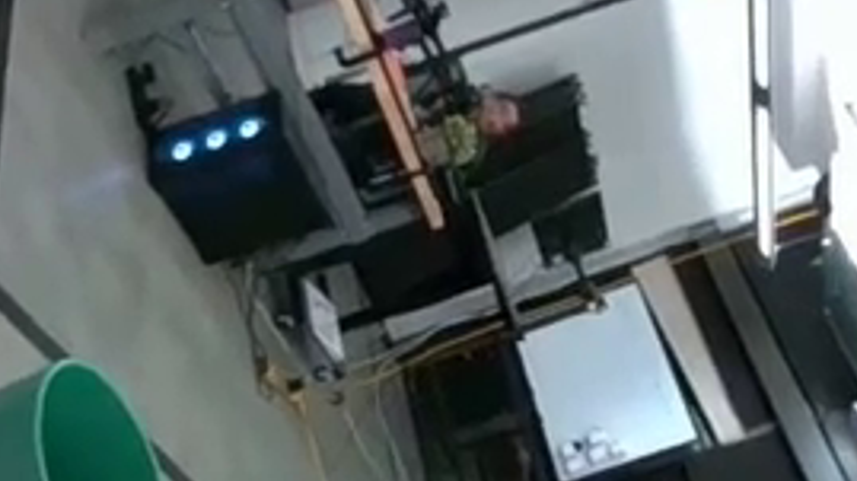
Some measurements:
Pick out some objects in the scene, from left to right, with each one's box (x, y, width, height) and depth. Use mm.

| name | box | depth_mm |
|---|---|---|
| whiteboard | [519, 284, 179, 197] | 4852 |
| black monitor | [532, 188, 77, 76] | 4696 |

